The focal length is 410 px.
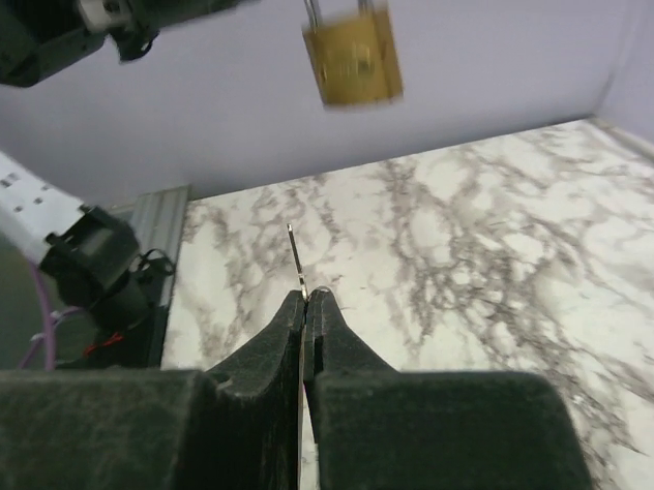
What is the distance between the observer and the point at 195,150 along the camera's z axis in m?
0.679

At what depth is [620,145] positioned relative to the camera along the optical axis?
63.6cm

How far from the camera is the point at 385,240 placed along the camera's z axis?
0.550 meters

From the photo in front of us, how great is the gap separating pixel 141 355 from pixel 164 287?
0.345ft

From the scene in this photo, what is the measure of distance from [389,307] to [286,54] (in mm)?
400

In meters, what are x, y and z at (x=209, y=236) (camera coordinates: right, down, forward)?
(-0.176, -0.013, 0.613)

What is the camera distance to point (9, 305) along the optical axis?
1.821ft

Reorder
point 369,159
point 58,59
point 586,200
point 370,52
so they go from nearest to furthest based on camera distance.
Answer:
1. point 370,52
2. point 58,59
3. point 586,200
4. point 369,159

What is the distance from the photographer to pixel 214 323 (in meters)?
0.486

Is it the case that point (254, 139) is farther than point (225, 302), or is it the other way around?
point (254, 139)

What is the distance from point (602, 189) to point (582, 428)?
14.29 inches

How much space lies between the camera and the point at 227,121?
0.654 meters

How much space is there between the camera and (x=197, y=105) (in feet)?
2.071

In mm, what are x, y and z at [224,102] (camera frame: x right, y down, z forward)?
(-160, -221, 633)

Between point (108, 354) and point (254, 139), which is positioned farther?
point (254, 139)

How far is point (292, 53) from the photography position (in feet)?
1.968

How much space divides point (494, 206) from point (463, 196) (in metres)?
0.047

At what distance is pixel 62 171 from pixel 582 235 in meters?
0.782

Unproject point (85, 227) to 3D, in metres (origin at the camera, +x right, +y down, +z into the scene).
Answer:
(-0.246, -0.017, 0.412)

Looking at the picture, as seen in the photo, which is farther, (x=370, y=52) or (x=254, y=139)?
(x=254, y=139)

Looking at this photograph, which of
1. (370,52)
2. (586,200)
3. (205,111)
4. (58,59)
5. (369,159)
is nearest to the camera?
(370,52)

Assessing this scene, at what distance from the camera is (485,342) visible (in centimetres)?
41.3

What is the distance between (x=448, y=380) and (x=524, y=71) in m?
0.766
